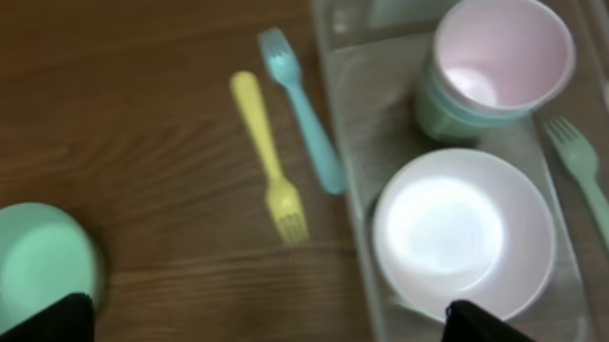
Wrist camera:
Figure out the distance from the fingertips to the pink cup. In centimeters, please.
24.4 centimeters.

